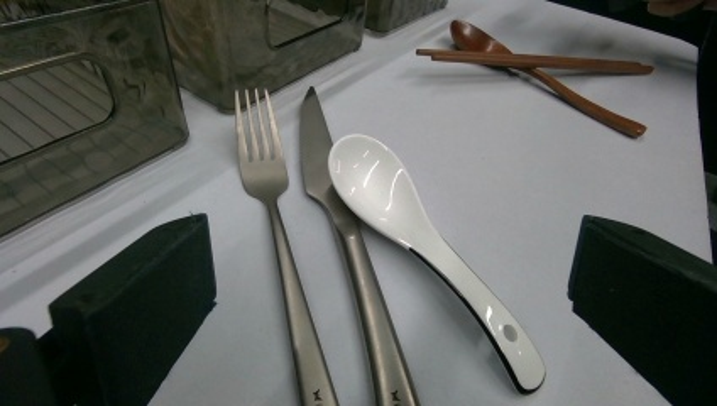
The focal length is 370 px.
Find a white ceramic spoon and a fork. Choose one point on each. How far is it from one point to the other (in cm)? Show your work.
White ceramic spoon: pixel (369, 175), depth ≈ 18.1 cm
Fork: pixel (262, 164), depth ≈ 19.5 cm
Difference across the image ≈ 5.7 cm
Depth difference = 19.5 − 18.1 = 1.4 cm
Total distance = √(difference across the image² + depth difference²) = √(5.7² + 1.4²) = 5.9 cm
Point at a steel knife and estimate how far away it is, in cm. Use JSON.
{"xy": [394, 389], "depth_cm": 12.6}
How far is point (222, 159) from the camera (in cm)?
20.0
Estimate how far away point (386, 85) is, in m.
0.278
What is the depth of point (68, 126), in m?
0.195
